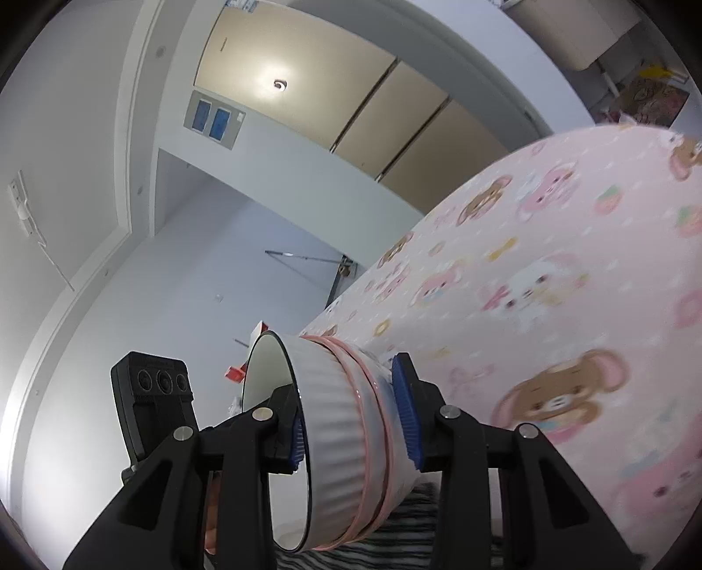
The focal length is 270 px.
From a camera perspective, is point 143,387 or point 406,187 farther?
point 406,187

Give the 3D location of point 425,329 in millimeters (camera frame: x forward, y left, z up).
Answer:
(288, -84, -41)

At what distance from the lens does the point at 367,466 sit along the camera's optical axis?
0.083 meters

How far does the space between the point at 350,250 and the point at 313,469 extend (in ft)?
7.099

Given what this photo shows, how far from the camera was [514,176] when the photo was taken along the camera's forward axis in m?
0.264

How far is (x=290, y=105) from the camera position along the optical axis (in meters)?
0.936

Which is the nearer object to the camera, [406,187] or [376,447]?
[376,447]

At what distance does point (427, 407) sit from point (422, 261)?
31.9cm

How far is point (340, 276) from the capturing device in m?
3.716

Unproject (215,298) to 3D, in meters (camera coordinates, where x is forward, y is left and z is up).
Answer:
(2.688, 1.459, -0.066)

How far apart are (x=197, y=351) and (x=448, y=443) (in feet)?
9.176

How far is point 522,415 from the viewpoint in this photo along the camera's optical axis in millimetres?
136

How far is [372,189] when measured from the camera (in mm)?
1753

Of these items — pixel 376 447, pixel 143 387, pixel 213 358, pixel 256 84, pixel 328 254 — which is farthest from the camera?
pixel 328 254

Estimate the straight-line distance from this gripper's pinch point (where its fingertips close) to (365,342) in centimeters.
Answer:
27.9

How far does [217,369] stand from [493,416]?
8.882 ft

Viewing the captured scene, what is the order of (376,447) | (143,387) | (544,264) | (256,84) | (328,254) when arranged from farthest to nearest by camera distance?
(328,254) > (256,84) > (544,264) > (143,387) > (376,447)

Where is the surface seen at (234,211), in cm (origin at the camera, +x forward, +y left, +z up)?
(328.9, 155.0, 109.5)

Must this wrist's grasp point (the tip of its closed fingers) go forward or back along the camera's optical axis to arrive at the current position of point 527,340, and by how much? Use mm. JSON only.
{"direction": "forward", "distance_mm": 36}

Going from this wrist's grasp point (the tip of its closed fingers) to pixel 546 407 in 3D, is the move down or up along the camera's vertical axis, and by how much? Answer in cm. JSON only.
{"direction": "down", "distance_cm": 3.5}

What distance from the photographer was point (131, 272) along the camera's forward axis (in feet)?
7.298

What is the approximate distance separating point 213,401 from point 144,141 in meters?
2.448

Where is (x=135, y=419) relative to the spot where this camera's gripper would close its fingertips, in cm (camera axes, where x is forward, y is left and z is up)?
(0.1, 15.4, -5.4)

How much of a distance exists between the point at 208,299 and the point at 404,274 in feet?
9.027

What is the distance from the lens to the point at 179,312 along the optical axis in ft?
7.846

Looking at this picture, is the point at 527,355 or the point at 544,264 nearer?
the point at 527,355

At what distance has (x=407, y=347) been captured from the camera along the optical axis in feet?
0.980
